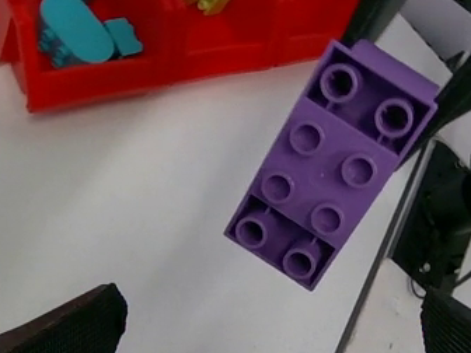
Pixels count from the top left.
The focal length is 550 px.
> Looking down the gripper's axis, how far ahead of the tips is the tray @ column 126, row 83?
approx. 0.289 m
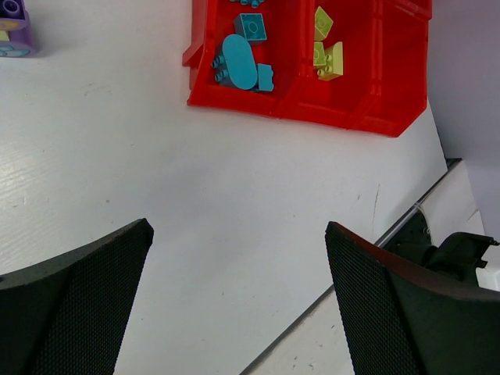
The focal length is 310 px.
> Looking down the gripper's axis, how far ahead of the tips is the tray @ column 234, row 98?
approx. 0.217 m
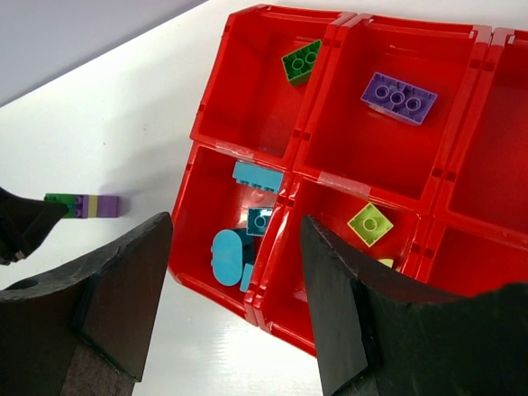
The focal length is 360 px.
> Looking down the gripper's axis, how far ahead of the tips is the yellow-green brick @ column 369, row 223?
approx. 0.108 m
